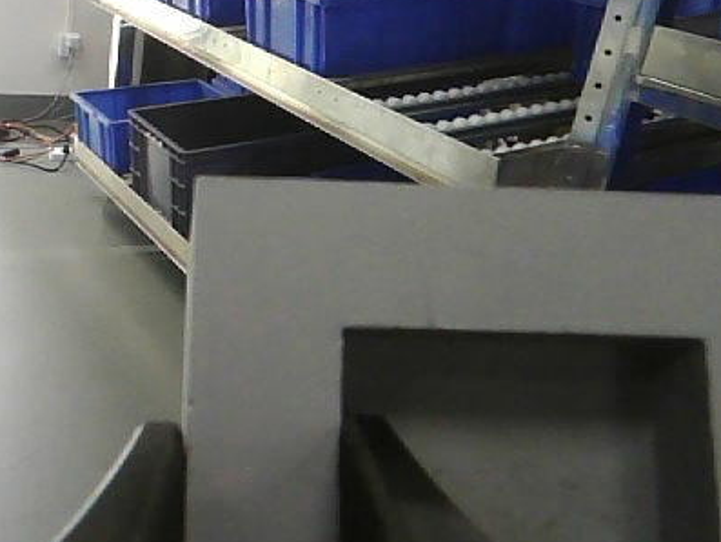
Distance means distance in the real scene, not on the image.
distance between pixel column 364, row 277 and pixel column 251, row 40 ... 1876 mm
more remote of pixel column 293, row 188 and pixel column 73, row 321 ... pixel column 73, row 321
pixel column 393, row 341 depth estimate ... 135 mm
pixel column 691, row 39 depth from viewpoint ... 1241 mm
greater camera distance (pixel column 364, row 277, pixel column 251, row 40) ... pixel column 251, row 40
line length pixel column 482, row 299 to pixel column 293, row 188 ... 30 mm
